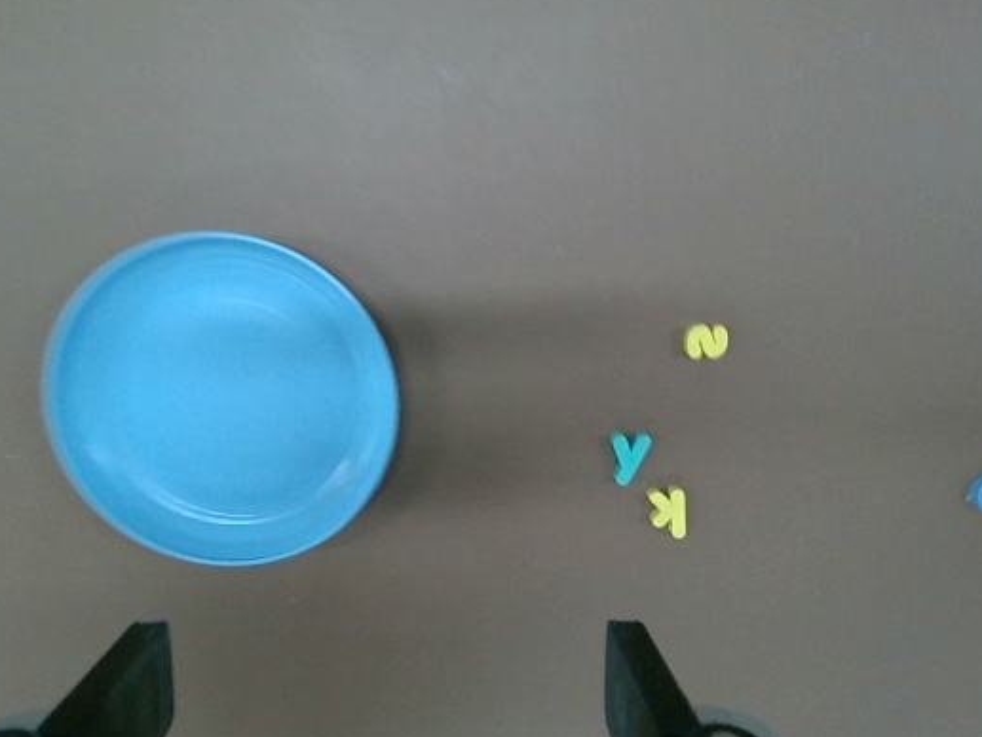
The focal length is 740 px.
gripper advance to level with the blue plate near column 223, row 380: 0.273 meters
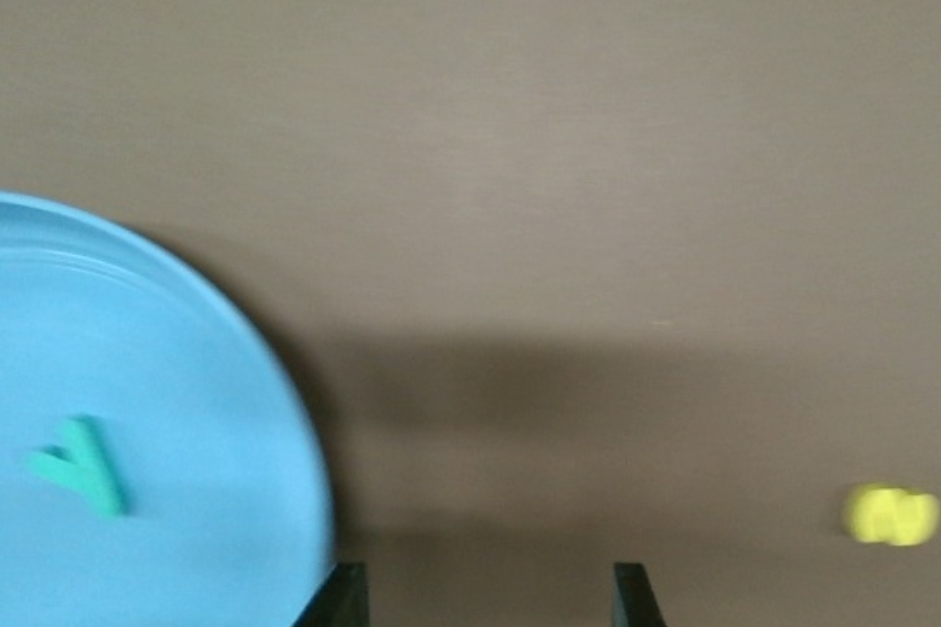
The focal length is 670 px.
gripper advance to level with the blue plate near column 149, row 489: 0.058 meters
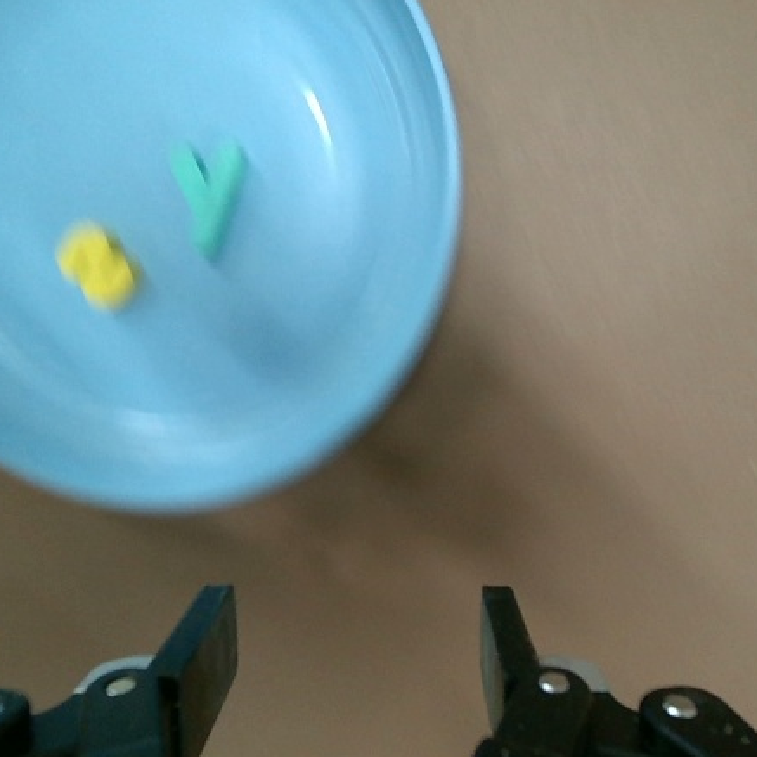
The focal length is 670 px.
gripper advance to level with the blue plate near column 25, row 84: 0.062 meters
